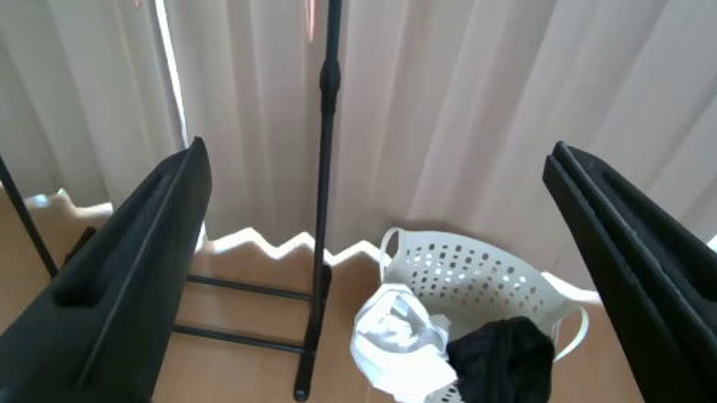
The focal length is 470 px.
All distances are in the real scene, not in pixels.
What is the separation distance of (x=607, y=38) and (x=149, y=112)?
106.3cm

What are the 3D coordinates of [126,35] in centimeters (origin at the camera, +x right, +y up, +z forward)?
(-53.3, 38.2, 104.3)

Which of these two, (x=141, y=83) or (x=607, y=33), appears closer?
(x=607, y=33)

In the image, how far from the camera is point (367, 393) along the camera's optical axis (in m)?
1.253

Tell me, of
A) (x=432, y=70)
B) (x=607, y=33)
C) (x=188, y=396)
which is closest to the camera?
(x=607, y=33)

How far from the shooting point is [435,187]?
1281mm

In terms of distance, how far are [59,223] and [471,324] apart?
1344 mm

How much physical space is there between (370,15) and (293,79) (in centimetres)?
26.4

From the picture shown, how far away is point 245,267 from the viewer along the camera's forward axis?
1.479 m

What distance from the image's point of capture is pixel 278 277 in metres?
1.467

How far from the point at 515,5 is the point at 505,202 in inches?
21.39

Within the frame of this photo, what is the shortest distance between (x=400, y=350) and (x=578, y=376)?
0.675 meters

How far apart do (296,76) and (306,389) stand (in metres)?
0.784

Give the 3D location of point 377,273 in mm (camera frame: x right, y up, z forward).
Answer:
(61, -229, 1517)

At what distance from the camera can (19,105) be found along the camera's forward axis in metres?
1.252

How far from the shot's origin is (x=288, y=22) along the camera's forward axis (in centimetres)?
99.1

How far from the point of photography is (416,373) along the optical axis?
0.955m

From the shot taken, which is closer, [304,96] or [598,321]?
[304,96]

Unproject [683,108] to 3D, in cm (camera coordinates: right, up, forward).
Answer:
(68.9, 19.8, 99.8)

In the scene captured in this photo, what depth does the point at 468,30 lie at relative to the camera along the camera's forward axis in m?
0.929

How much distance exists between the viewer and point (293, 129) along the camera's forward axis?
1216 millimetres

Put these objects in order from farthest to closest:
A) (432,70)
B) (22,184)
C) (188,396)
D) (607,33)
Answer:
1. (22,184)
2. (188,396)
3. (432,70)
4. (607,33)
